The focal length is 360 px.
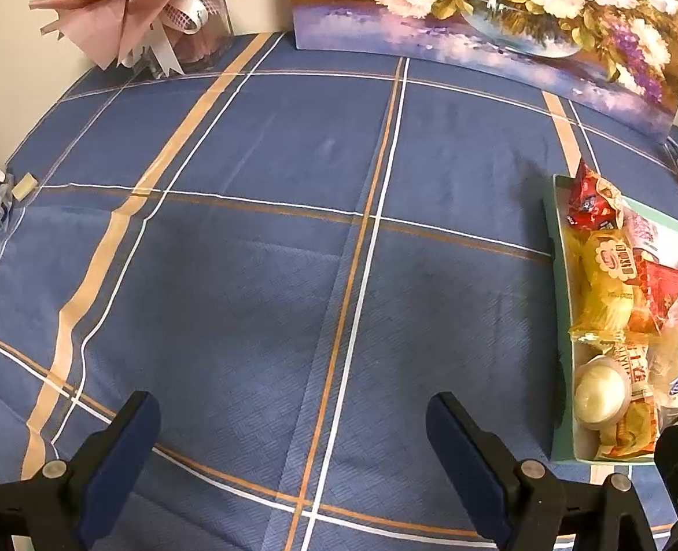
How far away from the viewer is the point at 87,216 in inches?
11.94

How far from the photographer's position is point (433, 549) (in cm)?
16.3

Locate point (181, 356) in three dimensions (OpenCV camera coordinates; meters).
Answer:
(-0.110, 0.057, 0.229)

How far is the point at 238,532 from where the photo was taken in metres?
0.17

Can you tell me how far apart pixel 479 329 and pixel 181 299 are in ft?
0.72

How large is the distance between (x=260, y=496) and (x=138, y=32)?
0.49 meters

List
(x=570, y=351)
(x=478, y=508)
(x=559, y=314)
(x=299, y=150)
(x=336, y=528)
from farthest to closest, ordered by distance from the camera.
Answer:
1. (x=299, y=150)
2. (x=559, y=314)
3. (x=570, y=351)
4. (x=336, y=528)
5. (x=478, y=508)

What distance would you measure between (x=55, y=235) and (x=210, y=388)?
0.26 metres

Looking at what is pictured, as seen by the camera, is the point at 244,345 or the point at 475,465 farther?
the point at 244,345

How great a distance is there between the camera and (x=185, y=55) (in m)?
0.42

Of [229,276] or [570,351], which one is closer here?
[570,351]

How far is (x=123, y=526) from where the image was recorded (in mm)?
164

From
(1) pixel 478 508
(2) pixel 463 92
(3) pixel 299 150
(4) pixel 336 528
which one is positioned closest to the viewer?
(1) pixel 478 508

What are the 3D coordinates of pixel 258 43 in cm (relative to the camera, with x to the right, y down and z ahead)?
(-11.3, -37.1, 46.8)

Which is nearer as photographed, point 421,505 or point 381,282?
point 421,505

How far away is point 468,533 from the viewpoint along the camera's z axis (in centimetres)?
16.7

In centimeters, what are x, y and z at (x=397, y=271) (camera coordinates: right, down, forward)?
(4.3, -0.3, 25.8)

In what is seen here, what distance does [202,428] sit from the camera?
20.4 cm

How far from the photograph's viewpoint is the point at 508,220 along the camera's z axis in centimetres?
27.8

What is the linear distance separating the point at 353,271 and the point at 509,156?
0.690 feet

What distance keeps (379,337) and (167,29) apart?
17.49 inches

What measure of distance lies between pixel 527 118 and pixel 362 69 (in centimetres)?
21.3

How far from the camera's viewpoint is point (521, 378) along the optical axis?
215 mm
